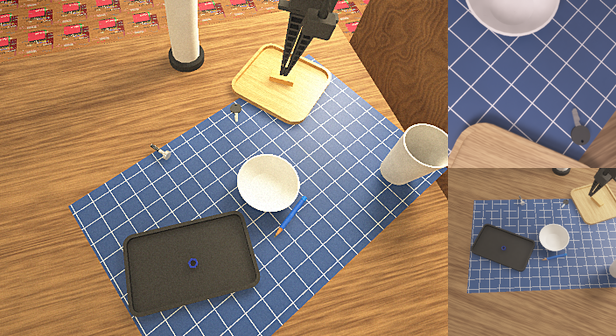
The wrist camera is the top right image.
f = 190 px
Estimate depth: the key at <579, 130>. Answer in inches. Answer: approx. 10.3 in
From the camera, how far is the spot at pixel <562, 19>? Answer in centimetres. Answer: approx. 28.4 cm
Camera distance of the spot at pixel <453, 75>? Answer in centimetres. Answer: approx. 24.6 cm
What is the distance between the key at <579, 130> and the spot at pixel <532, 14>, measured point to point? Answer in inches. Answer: approx. 6.9 in
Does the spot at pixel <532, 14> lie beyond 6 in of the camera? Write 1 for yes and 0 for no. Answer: 1
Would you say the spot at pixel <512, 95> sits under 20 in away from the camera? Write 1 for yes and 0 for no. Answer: 1
